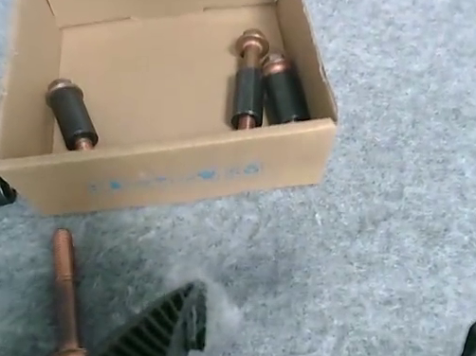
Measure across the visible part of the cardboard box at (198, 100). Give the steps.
True size: about 15.9 cm
Edges: (1, 100), (334, 100)
Apparent size = 334 - 1 = 333 px
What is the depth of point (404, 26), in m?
0.290
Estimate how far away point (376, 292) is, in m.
0.207
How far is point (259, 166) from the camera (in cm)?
21.1
